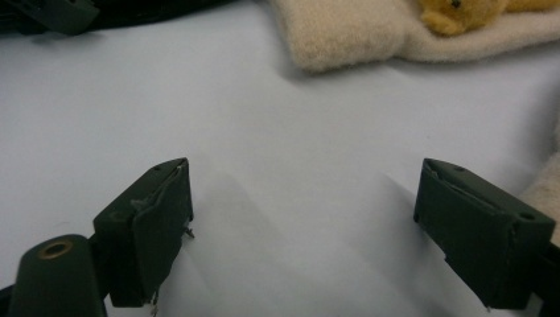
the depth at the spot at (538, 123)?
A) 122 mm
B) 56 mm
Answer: A)
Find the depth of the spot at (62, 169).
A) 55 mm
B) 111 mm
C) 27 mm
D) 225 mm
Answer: B)
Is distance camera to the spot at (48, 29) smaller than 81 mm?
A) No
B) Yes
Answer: A)
